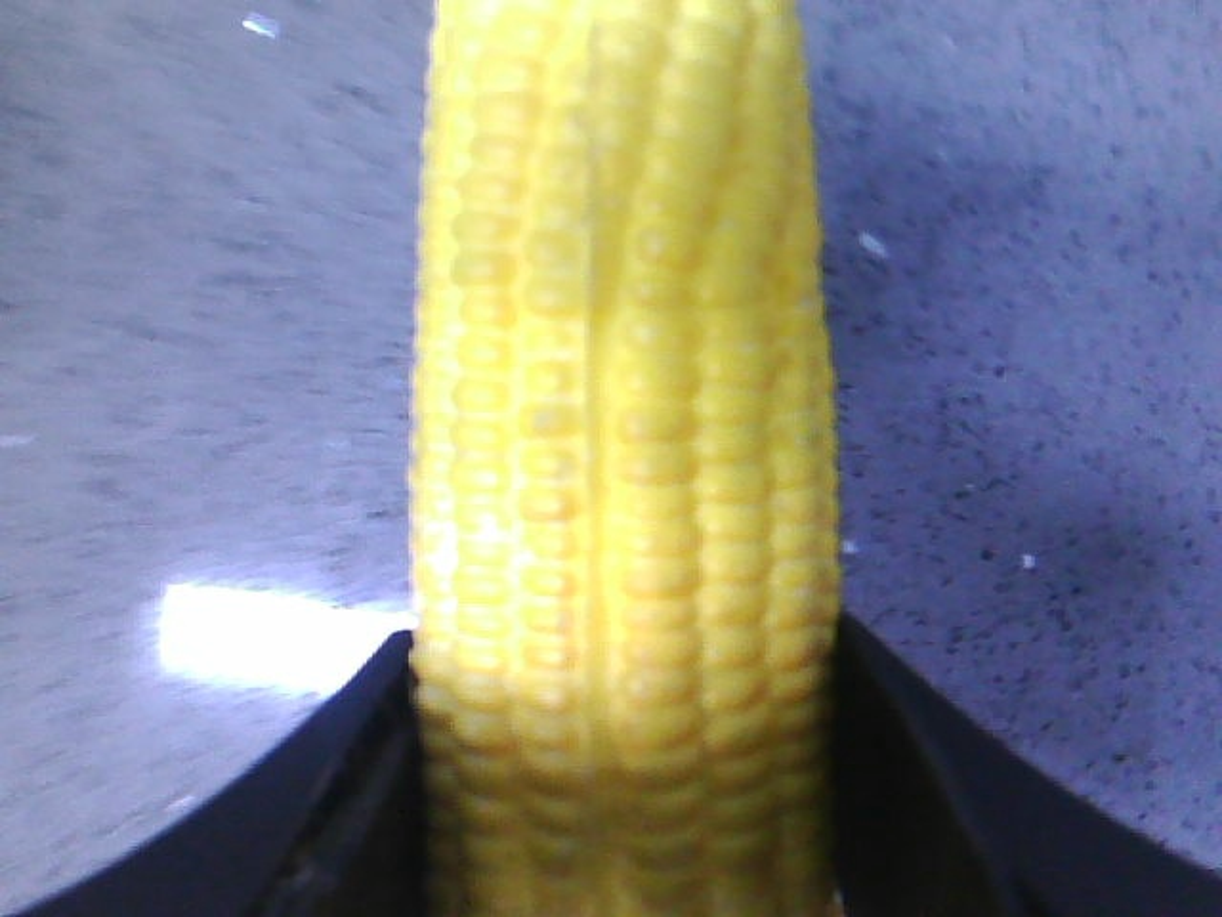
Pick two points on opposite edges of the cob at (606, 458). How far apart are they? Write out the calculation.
Actual size: about 4.4 cm
Edges: (411, 458), (835, 458)
Size in the image = 835 - 411 = 424 px
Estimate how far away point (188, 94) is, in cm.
23.7
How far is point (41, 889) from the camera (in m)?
0.24
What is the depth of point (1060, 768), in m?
0.22
